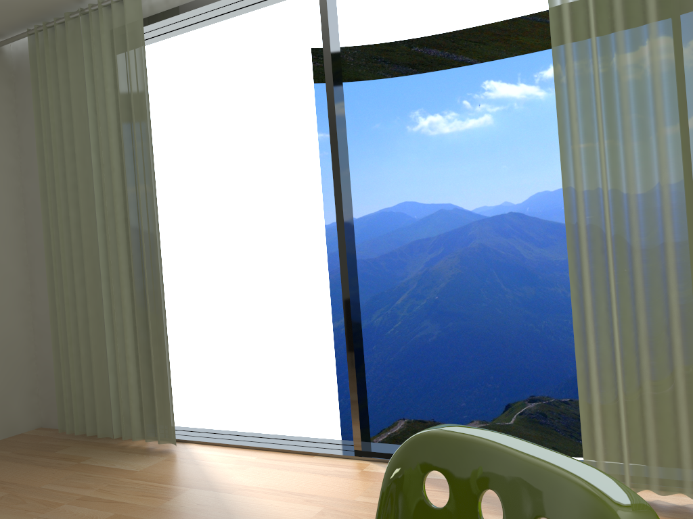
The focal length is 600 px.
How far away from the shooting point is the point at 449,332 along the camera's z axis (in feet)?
29.5

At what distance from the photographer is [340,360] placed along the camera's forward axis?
29.9 ft

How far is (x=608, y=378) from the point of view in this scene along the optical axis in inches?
90.5

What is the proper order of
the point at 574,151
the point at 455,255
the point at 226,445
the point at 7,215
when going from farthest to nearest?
the point at 455,255 → the point at 7,215 → the point at 226,445 → the point at 574,151

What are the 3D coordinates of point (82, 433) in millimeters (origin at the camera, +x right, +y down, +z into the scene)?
(-1637, 1082, 3726)

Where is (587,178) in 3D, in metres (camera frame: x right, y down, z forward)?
(0.92, -0.31, 2.29)

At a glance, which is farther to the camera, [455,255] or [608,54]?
[455,255]

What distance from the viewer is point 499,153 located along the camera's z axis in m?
8.68

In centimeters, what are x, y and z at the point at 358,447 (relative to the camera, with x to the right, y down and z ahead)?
(6, 94, 299)

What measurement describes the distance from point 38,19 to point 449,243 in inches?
252

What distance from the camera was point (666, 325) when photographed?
2.21 m

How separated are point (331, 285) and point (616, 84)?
7.04 meters

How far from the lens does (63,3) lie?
140 inches

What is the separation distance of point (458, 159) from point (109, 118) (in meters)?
6.25

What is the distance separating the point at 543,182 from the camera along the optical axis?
27.7ft

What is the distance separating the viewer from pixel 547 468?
2.11 feet

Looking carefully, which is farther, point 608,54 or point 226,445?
point 226,445

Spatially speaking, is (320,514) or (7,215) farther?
(7,215)

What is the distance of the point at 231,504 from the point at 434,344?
6.80 metres

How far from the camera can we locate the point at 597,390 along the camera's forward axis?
2.30 metres

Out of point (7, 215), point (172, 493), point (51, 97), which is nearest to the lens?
point (172, 493)

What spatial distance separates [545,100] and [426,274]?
2.98 m

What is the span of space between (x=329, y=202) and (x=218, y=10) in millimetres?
5815
